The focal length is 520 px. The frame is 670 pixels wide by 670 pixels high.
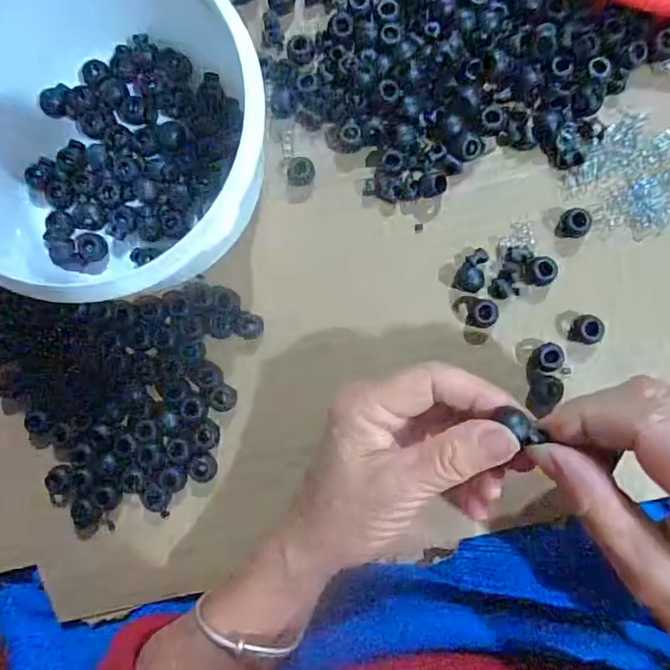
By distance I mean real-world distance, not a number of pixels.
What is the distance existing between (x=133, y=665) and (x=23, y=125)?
0.295m

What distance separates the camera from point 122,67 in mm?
293

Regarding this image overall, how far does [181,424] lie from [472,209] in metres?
0.206

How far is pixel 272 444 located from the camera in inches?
11.69

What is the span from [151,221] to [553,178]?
225mm

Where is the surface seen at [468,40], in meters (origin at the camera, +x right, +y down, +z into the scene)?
(0.072, -0.160, 0.281)

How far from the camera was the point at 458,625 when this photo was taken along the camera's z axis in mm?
281

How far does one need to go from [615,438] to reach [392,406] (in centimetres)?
8.5

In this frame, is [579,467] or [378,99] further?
[378,99]

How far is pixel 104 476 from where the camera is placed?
0.285m

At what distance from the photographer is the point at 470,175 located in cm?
29.6

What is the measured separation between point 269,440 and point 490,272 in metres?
0.157

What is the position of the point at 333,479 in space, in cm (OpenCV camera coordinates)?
(-0.1, 6.4, 23.0)

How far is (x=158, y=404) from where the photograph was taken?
0.945 ft

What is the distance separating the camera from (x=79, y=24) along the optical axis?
27.5 centimetres

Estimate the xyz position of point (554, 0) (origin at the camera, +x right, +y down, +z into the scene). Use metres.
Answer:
(0.118, -0.179, 0.277)

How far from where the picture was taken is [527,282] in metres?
0.280

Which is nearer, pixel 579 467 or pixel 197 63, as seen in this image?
pixel 579 467

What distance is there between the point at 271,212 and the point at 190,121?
0.068 meters

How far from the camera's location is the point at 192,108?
0.955ft
